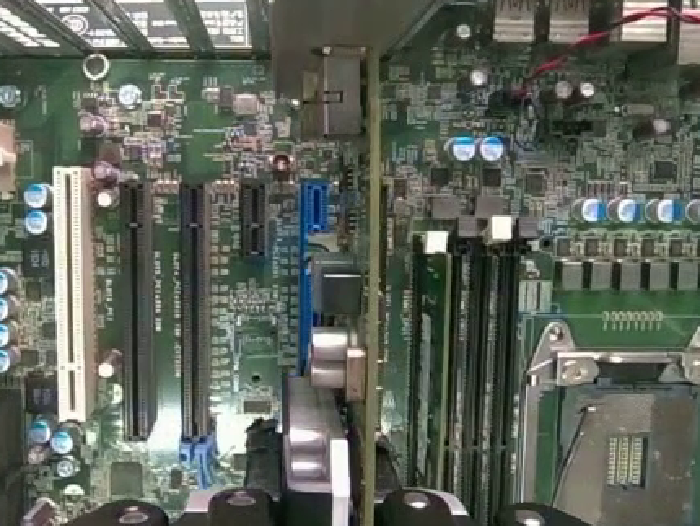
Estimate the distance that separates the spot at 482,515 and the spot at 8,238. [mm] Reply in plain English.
The estimated distance from the spot at 8,238 to the spot at 482,515 is 196 millimeters.
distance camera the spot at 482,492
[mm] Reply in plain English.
From where the picture was taken, the spot at 482,492 is about 240 millimeters away.
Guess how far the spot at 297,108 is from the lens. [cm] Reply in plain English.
The spot at 297,108 is at a depth of 21.8 centimeters.
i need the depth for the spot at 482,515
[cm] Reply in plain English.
The distance from the camera to the spot at 482,515 is 24.1 centimeters.
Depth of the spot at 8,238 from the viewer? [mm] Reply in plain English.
The distance between the lens and the spot at 8,238 is 211 millimeters.
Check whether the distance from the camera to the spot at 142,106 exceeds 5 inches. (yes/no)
Yes
